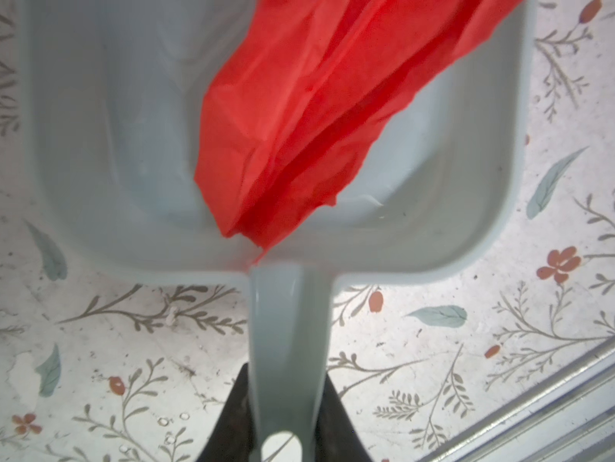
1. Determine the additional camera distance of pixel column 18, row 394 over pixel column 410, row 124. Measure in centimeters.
2.3 cm
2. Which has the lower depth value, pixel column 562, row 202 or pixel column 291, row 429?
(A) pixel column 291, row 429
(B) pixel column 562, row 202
A
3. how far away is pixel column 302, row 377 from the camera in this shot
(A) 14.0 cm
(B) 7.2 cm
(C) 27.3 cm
B
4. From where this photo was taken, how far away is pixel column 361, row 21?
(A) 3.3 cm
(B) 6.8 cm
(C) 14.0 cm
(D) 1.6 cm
B
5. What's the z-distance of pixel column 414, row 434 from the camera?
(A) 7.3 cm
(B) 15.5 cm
B
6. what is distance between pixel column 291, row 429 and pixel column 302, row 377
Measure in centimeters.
1.5 cm
